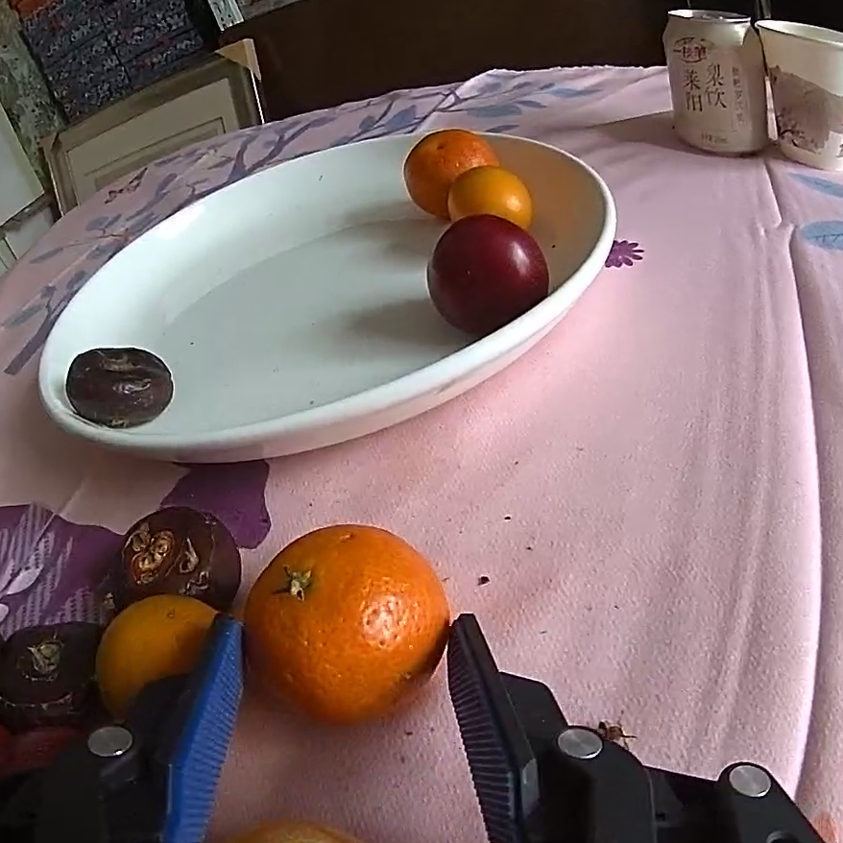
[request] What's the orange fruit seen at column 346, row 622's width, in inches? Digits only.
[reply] 1.5
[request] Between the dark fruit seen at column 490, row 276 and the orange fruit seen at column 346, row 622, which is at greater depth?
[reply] dark fruit
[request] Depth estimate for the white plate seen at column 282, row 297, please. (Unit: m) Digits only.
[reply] 0.261
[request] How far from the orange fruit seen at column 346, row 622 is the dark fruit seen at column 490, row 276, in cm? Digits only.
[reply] 12.0
